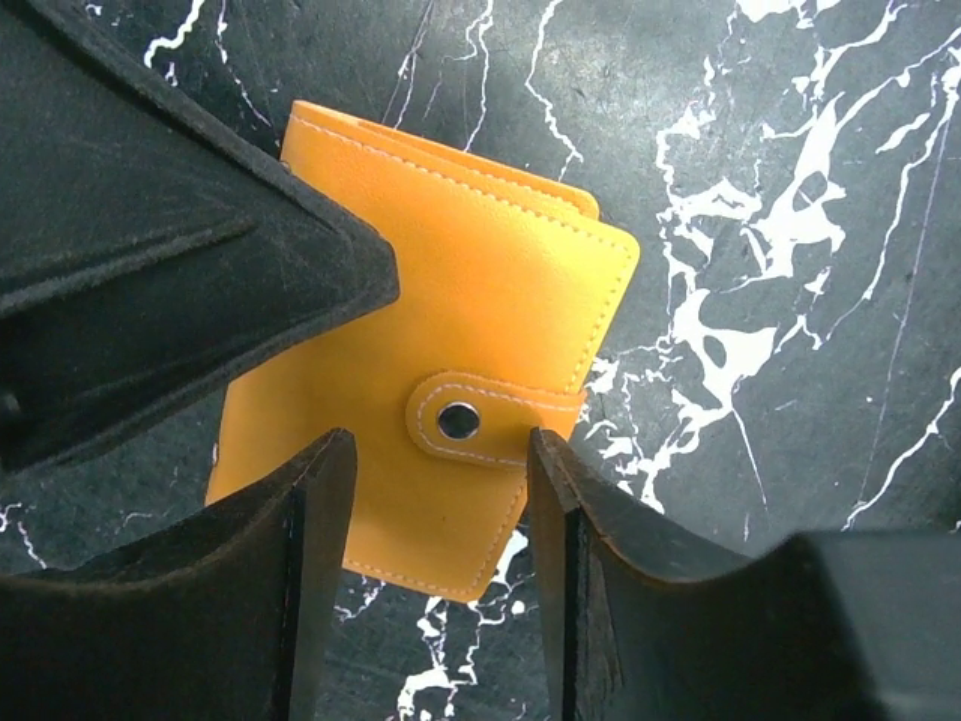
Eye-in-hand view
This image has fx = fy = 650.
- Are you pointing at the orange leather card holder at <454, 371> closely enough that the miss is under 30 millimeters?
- Yes
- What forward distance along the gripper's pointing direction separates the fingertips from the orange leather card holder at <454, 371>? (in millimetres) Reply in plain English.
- The approach depth from the fingertips to the orange leather card holder at <454, 371> is about 12 millimeters.
